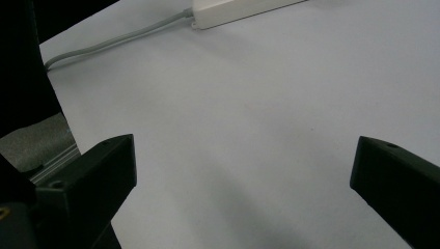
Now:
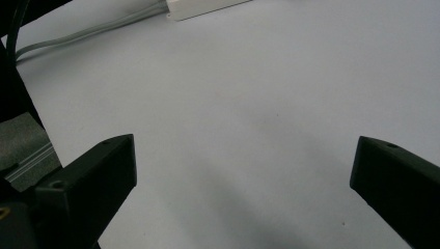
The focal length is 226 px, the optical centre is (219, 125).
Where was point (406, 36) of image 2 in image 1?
out of view
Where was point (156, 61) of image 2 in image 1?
[182, 71]
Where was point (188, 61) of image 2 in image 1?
[215, 71]
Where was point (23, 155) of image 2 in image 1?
[48, 157]
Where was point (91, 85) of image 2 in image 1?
[118, 94]
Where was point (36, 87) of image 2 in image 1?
[66, 95]
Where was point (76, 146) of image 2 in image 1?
hidden
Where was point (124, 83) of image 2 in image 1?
[150, 93]
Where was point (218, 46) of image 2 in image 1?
[246, 55]
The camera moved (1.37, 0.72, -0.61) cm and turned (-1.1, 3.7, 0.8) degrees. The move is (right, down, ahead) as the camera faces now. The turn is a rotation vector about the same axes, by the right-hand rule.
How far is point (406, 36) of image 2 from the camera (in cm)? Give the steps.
In image 1: out of view, so can't triangulate
Estimated depth ≈ 19.8 cm
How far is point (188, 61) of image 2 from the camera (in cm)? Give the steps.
In image 1: (215, 71)
Lens distortion: small
Corrected for the turn = (215, 71) rotated by (1.1, -3.7, -0.8) degrees = (200, 66)
Shift in x = 200 - 188 = 12 px
Pixels from centre = 200 - 219 = -19 px
Depth = (focal length × move right - pixels from centre × move ahead) / shift = (226 × 1.37 - (-19) × (-0.61)) / 12 = (309.62 - 11.59) / 12 = 298.03 / 12 = 24.8 cm
